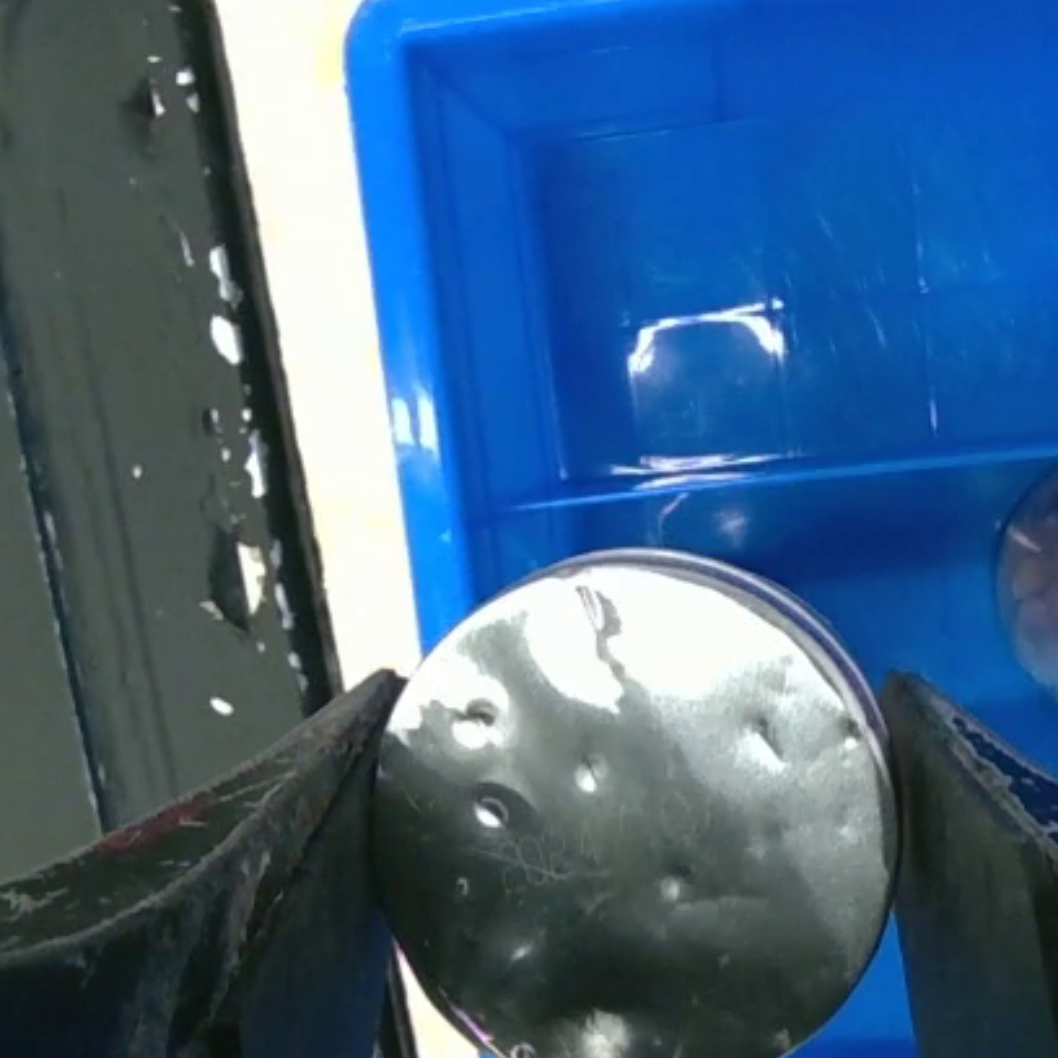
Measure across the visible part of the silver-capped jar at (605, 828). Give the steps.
Real size ≈ 5.4 cm
Edge pixels: (374, 828), (895, 828)
Size in pixels = 895 - 374 = 521 px
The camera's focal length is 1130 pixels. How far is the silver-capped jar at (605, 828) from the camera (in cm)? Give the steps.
Depth = focal length · real size / size in pixels = 1130 · 5.4 / 521 = 11.7 cm
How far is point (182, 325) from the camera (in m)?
0.281
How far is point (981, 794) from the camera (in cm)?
10.2
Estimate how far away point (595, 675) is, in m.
0.115
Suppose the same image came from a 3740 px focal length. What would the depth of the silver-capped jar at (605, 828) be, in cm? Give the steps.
Depth = focal length · real size / size in pixels = 3740 · 5.4 / 521 = 38.8 cm
